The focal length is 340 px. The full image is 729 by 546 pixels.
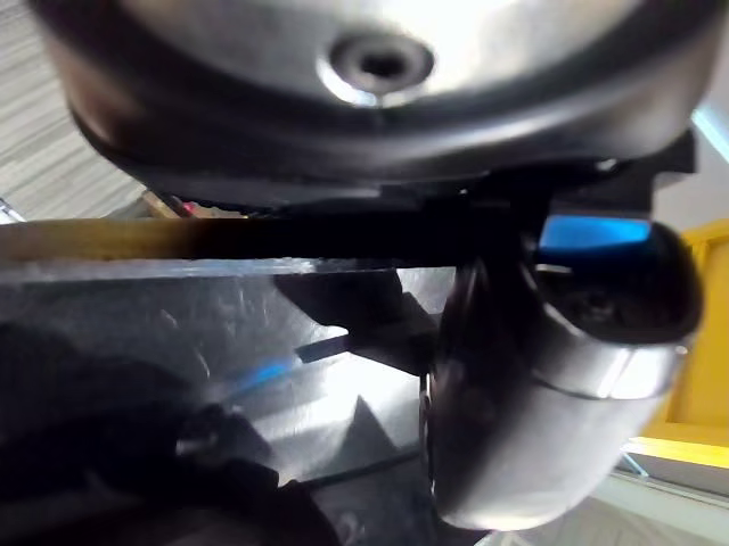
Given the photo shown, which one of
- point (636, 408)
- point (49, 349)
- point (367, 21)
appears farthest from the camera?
point (49, 349)

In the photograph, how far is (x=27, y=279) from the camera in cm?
6.9

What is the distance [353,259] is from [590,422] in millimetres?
60

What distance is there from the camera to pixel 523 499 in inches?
3.26

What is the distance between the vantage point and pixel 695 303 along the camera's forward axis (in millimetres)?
61

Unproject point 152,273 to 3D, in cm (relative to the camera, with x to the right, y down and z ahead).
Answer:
(-4.9, -0.4, 7.4)

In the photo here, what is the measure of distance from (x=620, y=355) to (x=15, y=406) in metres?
0.163

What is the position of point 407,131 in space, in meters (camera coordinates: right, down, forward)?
(0.004, -0.025, 0.052)

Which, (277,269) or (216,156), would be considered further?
(277,269)

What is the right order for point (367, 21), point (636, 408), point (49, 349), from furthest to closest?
1. point (49, 349)
2. point (636, 408)
3. point (367, 21)

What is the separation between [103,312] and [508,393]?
4.54 inches

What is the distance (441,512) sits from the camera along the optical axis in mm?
94

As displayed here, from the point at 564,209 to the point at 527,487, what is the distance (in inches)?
2.51

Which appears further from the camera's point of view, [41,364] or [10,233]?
[41,364]

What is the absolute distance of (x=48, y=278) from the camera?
0.229ft

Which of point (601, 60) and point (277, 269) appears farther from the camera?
point (277, 269)

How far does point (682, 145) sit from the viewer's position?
62 mm

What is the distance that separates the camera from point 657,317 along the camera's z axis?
5.9cm

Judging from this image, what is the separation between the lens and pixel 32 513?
0.386ft

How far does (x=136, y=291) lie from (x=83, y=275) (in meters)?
0.025

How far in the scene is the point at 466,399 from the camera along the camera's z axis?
78 millimetres

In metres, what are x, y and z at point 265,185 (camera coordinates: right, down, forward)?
(-0.021, -0.019, 0.062)

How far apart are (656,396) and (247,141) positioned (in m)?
0.085
